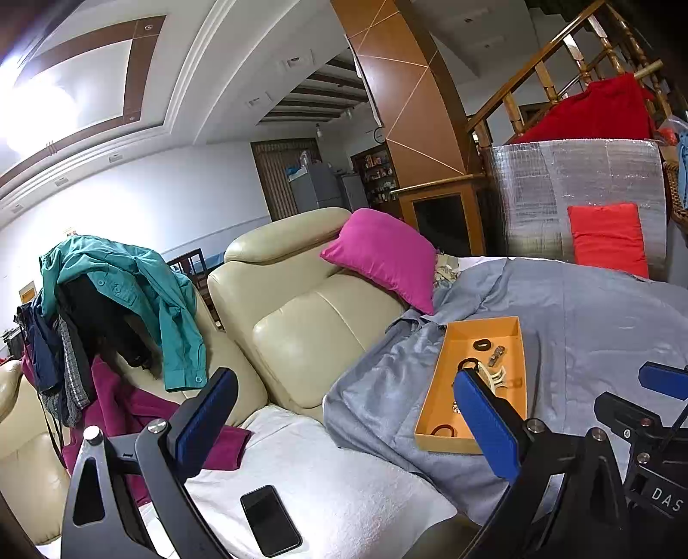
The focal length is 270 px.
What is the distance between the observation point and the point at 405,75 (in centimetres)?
94.4

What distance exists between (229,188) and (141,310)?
13.213ft

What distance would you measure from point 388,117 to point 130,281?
1326 mm

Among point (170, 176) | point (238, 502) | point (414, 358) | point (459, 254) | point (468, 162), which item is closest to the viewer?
point (238, 502)

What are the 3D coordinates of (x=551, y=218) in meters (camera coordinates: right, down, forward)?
(1.018, -0.372, 0.953)

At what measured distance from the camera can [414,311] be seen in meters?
0.83

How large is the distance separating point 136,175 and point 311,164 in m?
3.00

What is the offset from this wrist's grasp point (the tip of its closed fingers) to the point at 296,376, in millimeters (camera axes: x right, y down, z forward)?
(-127, 184, 553)

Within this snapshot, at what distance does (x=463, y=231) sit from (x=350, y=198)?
406.9 centimetres

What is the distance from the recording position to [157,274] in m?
0.62

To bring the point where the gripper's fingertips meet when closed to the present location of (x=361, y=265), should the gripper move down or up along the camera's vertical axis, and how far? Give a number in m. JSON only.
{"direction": "up", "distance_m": 0.126}

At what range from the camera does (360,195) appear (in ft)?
16.74

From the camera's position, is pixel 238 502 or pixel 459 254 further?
pixel 459 254

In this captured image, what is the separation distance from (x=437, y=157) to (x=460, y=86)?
3683 millimetres

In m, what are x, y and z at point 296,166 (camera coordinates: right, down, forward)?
(-0.916, -2.523, 4.696)

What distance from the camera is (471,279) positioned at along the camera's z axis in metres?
0.88

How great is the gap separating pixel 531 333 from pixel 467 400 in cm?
67.1

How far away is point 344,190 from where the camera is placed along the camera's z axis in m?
4.82

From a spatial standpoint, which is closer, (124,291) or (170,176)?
(124,291)

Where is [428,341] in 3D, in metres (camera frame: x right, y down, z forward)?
(0.246, 0.134, 0.733)

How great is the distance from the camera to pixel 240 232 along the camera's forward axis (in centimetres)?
402.6

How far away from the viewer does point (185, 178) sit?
10.852 feet

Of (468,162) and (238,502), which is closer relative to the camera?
(238,502)

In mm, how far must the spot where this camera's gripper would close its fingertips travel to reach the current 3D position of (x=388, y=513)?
389

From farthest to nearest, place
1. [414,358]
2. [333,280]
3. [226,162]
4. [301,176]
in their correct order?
[301,176] > [226,162] > [333,280] > [414,358]

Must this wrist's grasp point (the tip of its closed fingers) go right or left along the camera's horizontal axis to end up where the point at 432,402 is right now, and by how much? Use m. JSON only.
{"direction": "right", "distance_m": 0.184}

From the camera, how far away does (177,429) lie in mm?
68
